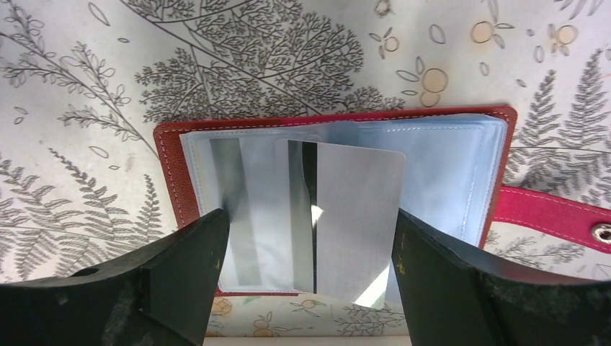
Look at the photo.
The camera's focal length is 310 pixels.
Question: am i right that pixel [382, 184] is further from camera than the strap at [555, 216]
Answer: No

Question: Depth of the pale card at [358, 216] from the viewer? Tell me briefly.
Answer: It's 136 mm away.

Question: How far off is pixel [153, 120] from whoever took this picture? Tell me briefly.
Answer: The camera is 137 mm from pixel [153, 120].

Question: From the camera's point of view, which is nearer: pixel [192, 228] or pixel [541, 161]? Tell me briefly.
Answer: I'd say pixel [192, 228].

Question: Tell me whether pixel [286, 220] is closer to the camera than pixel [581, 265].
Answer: Yes

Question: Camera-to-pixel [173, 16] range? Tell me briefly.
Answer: Maybe 118 mm.

